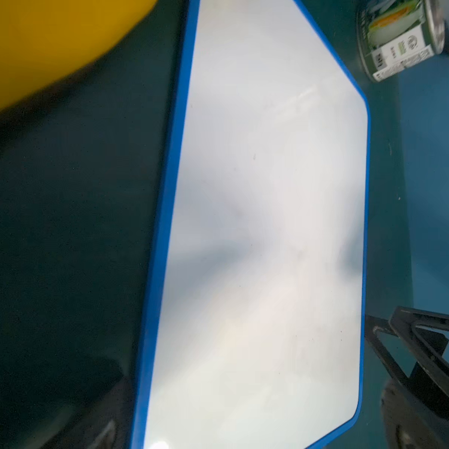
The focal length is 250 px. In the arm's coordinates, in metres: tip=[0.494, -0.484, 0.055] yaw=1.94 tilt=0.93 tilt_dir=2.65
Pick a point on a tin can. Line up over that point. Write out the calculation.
Tin can: at (402, 38)
Going straight down, the gripper lands at: (208, 355)
Error right in the picture: about 0.186 m
Error up in the picture: about 0.236 m
Picture right, in the arm's axes = (cos(yaw), sin(yaw)) = (cos(1.94), sin(1.94)) = (-0.361, 0.933)
Picture up, in the arm's axes = (-sin(yaw), cos(yaw)) = (-0.933, -0.361)
Move = error right * picture right + error up * picture up = 0.186 * (-0.361, 0.933) + 0.236 * (-0.933, -0.361) = (-0.287, 0.088) m
New position = tip + move = (0.494, -0.484) + (-0.287, 0.088) = (0.207, -0.396) m
Length of the move = sqrt((-0.287)^2 + 0.088^2) = 0.300 m
Lined up to begin with (within 0.02 m)? 0.300 >= 0.02, so no
